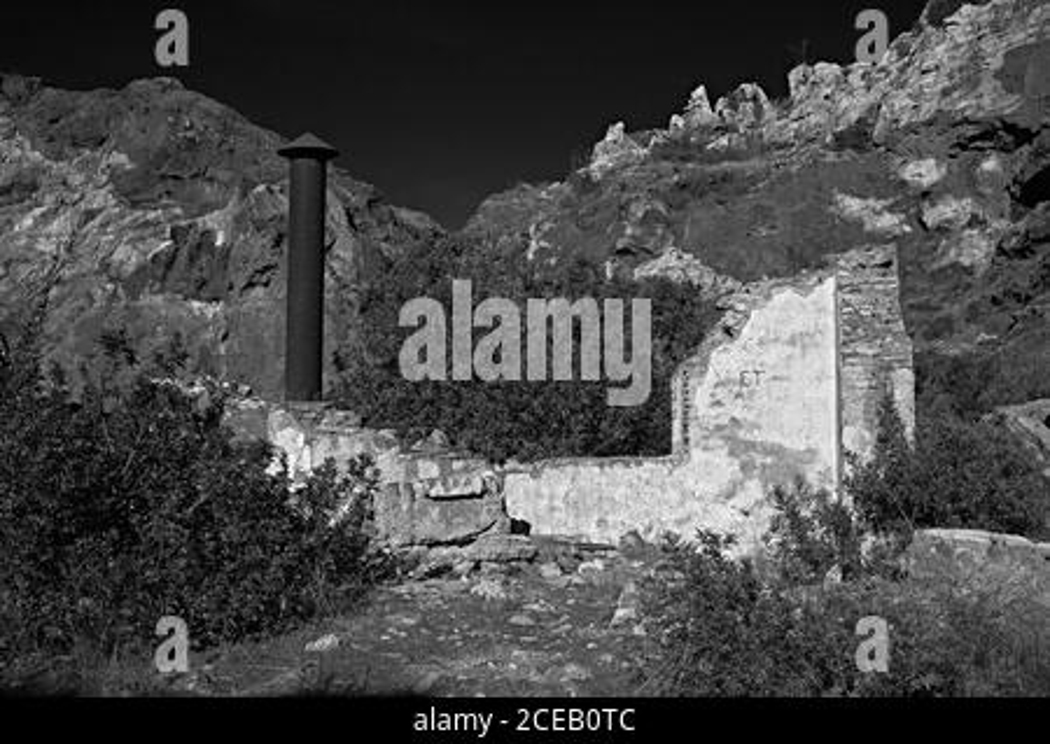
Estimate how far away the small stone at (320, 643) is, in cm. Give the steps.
Edge pixels: (304, 647), (339, 640)
True span ≈ 21.3 cm
Span in the image = √((339 − 304)² + (647 − 640)²) = 36 px
Focal length ≈ 1020 px
Distance = focal length × true span / span in the image = 1020 × 21.3 / 36 = 603.5 cm
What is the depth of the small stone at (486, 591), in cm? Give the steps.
Edge pixels: (470, 590), (505, 590)
True span ≈ 26.4 cm
Span in the image = 505 − 470 = 35 px
Distance = focal length × true span / span in the image = 1020 × 26.4 / 35 = 769.4 cm
